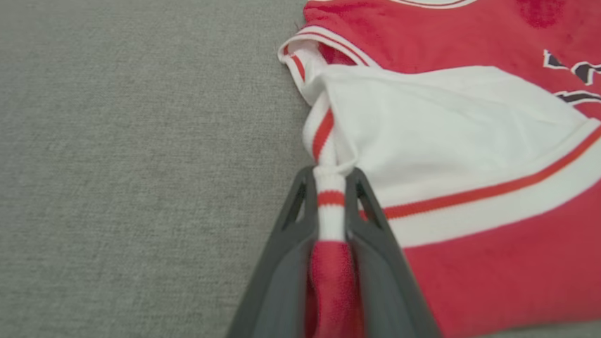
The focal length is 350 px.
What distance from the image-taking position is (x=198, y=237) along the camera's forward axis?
134 mm

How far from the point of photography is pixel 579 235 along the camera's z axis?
108 millimetres

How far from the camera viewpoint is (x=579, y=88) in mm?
161

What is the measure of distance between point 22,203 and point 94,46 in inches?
4.47

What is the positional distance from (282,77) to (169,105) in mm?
59

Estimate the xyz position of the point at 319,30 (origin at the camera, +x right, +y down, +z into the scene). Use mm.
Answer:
(11, -78, 192)

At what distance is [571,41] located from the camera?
0.20 meters

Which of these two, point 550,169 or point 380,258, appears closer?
point 380,258

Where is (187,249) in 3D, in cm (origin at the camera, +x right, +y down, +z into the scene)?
(-4.0, 2.9, 13.2)

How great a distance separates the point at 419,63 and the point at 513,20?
8.7 cm

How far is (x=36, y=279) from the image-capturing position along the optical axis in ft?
0.42

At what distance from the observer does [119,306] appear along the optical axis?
0.12 m

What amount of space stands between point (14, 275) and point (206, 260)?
0.221ft

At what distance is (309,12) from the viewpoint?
224 millimetres

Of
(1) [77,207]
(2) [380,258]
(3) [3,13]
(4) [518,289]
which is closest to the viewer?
(2) [380,258]

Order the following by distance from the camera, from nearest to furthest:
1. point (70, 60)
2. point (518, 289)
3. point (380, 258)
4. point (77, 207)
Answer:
point (380, 258), point (518, 289), point (77, 207), point (70, 60)

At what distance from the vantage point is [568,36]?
0.648 ft

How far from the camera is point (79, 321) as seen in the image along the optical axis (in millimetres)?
120

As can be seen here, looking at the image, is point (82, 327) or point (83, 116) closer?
point (82, 327)

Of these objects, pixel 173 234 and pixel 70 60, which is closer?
pixel 173 234

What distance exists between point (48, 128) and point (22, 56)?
0.08m

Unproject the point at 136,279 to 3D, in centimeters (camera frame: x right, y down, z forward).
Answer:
(-5.6, 3.8, 12.7)

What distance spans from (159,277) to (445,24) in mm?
216
